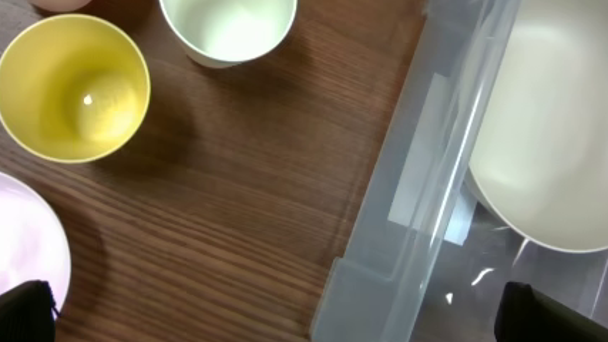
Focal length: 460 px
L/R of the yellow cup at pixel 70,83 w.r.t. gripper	left
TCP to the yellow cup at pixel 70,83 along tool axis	0.22 metres
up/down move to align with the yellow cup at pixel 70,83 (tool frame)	down 0.03 metres
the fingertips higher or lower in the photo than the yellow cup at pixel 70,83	lower
